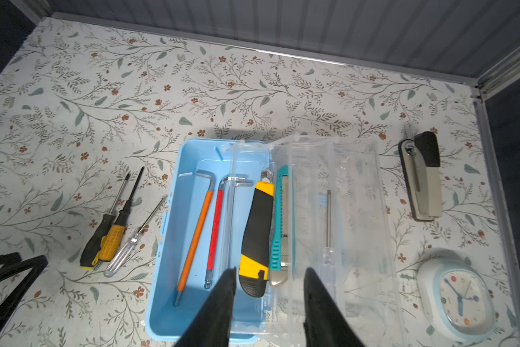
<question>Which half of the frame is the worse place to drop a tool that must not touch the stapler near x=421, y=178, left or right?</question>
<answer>Right</answer>
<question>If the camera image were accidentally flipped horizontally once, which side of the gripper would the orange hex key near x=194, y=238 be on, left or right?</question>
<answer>Right</answer>
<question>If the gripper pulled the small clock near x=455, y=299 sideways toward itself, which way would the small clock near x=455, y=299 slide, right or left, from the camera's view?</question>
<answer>Left</answer>
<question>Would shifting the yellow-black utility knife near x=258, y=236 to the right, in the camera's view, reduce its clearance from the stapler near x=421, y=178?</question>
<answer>Yes</answer>
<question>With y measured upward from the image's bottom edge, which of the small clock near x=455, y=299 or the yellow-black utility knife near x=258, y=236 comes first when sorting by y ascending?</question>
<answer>The small clock</answer>
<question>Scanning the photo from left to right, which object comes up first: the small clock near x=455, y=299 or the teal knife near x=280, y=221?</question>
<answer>The teal knife</answer>
